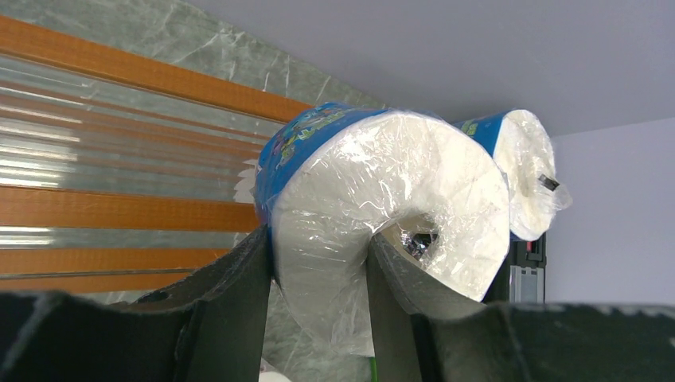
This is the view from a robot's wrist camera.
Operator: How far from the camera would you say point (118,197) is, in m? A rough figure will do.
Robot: 0.20 meters or so.
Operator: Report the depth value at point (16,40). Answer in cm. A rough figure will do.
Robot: Roughly 18 centimeters.
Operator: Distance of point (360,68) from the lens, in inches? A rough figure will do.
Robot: The camera is 25 inches from point (360,68).
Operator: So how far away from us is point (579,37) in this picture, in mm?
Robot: It's about 481 millimeters away.
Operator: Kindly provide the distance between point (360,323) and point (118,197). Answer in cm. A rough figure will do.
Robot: Just about 16 centimeters.
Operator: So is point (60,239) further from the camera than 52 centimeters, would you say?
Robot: no
